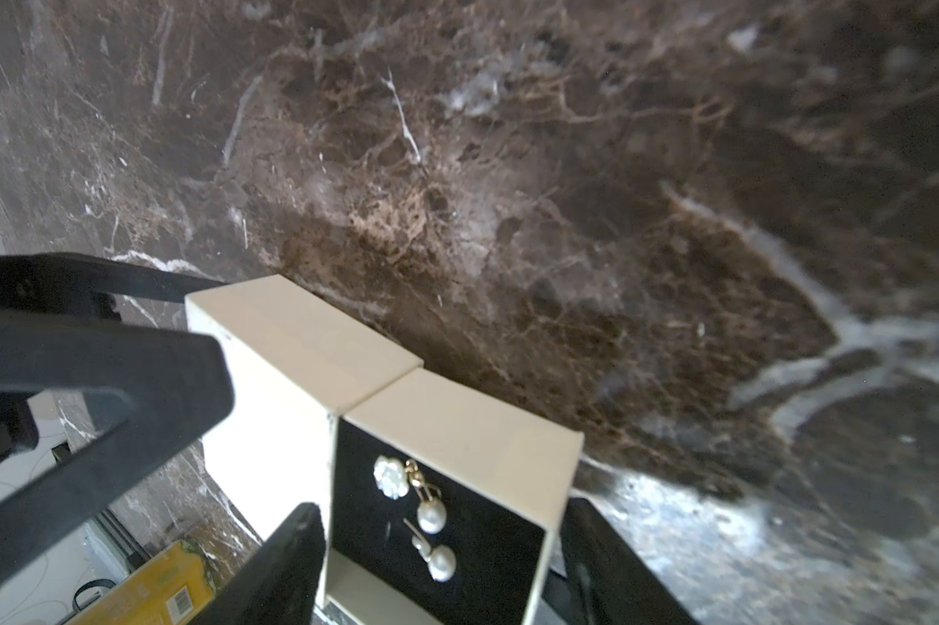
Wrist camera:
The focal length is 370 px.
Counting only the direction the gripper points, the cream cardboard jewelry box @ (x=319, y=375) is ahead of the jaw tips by 24 mm.
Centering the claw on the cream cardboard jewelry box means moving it 36 mm left and 24 mm up.
